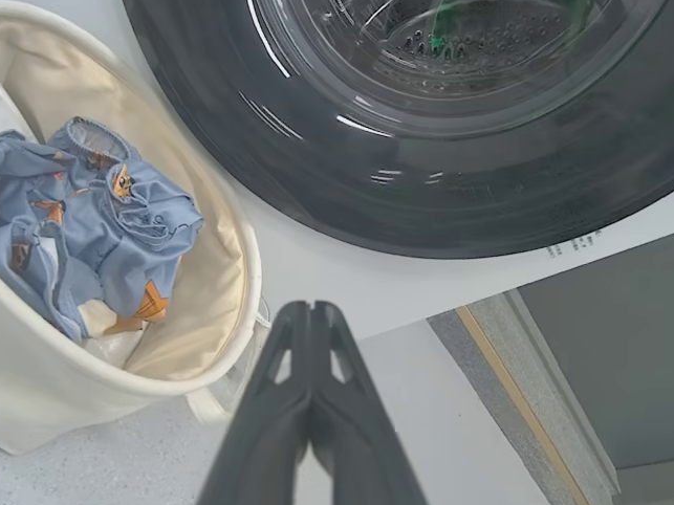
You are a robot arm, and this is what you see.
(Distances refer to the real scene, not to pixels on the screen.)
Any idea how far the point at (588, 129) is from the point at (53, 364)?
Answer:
~407 millimeters
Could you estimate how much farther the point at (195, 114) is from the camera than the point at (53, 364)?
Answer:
Looks like 132 millimeters.
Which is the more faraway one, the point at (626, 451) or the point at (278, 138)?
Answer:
The point at (626, 451), it's more distant.
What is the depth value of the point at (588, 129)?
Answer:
Maybe 388 millimeters.
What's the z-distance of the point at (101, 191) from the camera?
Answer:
Its depth is about 387 millimeters.
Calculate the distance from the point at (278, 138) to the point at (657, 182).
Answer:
approx 302 millimeters
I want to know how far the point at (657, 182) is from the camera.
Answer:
The camera is 386 millimeters from the point at (657, 182).
